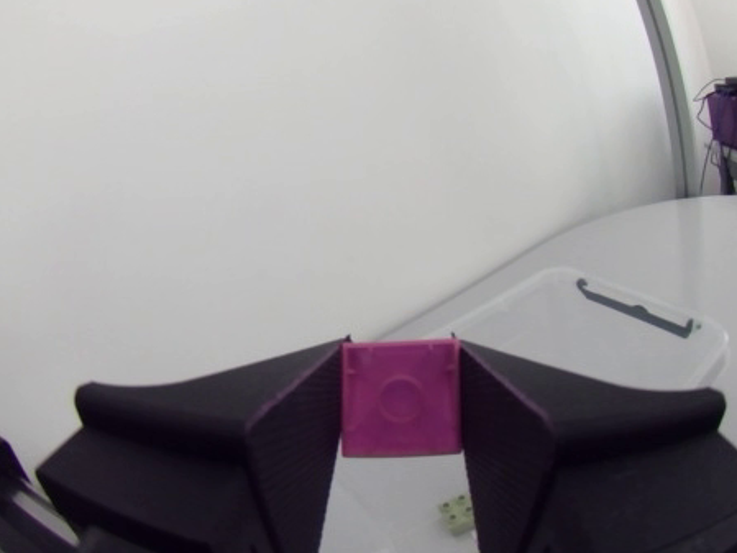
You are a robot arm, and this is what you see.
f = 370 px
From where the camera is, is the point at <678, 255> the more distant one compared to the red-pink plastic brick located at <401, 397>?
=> Yes
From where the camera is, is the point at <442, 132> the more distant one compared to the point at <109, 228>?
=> Yes
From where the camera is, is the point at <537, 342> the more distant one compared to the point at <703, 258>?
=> No
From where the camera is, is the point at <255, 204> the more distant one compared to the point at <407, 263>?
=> No
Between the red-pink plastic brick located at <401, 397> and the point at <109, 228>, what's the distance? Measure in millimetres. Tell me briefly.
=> Best guess: 557 mm.
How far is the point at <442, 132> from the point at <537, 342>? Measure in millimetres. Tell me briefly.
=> They're about 454 mm apart.
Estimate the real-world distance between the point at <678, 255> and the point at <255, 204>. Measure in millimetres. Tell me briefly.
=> That's roughly 733 mm.
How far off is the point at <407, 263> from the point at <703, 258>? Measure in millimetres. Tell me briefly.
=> I get 549 mm.
